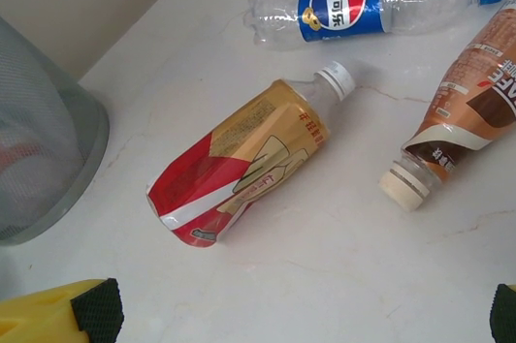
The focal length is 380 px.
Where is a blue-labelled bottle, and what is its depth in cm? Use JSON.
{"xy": [371, 4], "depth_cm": 32.0}
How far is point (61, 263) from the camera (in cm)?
38.7
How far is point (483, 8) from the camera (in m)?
0.319
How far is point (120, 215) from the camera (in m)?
0.386
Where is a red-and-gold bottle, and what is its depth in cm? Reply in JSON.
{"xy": [239, 164], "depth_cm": 27.5}
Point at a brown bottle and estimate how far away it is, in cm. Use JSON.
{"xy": [496, 77], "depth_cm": 23.5}
